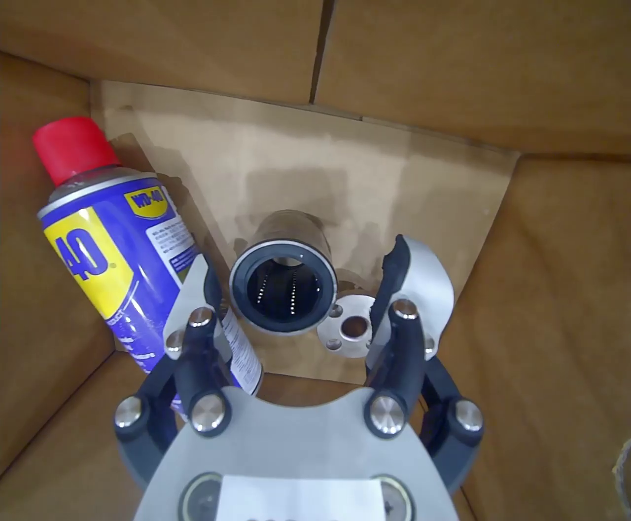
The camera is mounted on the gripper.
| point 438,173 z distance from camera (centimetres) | 15.7 |
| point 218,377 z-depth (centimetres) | 7.1 |
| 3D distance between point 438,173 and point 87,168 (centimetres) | 20.1 |
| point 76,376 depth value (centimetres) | 16.7 |
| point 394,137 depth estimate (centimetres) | 15.0 |
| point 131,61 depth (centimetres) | 10.3 |
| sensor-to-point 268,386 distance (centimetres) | 20.7 |
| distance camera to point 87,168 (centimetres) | 10.7 |
